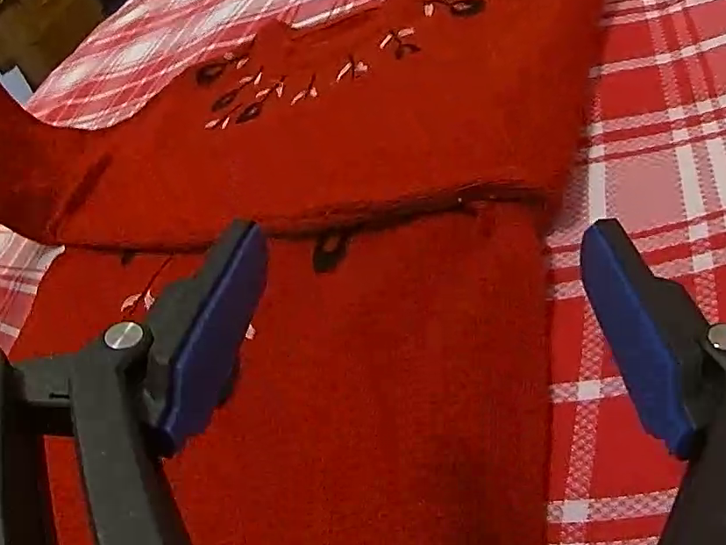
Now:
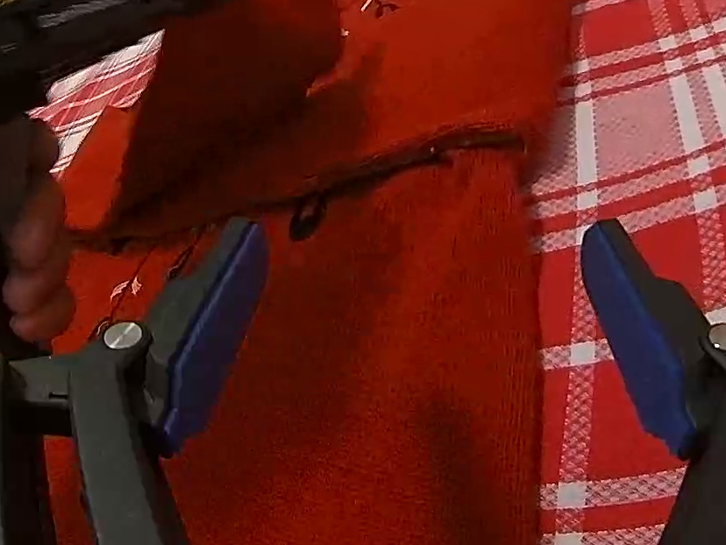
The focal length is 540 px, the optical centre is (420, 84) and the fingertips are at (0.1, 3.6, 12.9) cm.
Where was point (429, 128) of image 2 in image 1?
[448, 175]
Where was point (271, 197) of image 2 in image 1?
[289, 224]
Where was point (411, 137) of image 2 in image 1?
[431, 181]
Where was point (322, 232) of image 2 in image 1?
[344, 268]
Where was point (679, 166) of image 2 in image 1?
[681, 230]
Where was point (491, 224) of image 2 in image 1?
[511, 274]
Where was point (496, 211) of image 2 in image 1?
[516, 262]
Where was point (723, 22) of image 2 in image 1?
out of view
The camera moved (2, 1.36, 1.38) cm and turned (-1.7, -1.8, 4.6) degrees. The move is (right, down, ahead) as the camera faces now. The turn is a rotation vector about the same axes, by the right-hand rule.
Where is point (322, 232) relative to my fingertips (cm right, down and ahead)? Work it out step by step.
Same point in image 1: (344, 268)
Lens distortion: small
Corrected for the turn = (344, 268) rotated by (1.7, 1.8, -4.6) degrees = (376, 254)
Shift in x = 376 - 322 = 54 px
Pixels from centre = 376 - 420 = -44 px
Depth = (focal length × move right - pixels from centre × move ahead) / shift = (540 × 2 - (-44) × 1.38) / 54 = (1080 - (-60.72)) / 54 = 1140.72 / 54 = 21.1 cm
Right of the camera ≈ -4.0 cm
Down from the camera ≈ 6.0 cm
Offset = (right, down, depth) - fingertips = (-4.0, 6.0, 21.1) - (0.1, 3.6, 12.9) = (-4.1, 2.4, 8.2) cm
Between the fingers? no
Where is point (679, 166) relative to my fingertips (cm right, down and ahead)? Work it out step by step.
Same point in image 1: (681, 230)
Lens distortion: too large to triangulate
Depth by eye ≈ 15.7 cm
Right of the camera ≈ 8.3 cm
Down from the camera ≈ 2.6 cm
Offset = (right, down, depth) - fingertips = (8.3, 2.6, 15.7) - (0.1, 3.6, 12.9) = (8.2, -1.0, 2.8) cm
Between the fingers? no
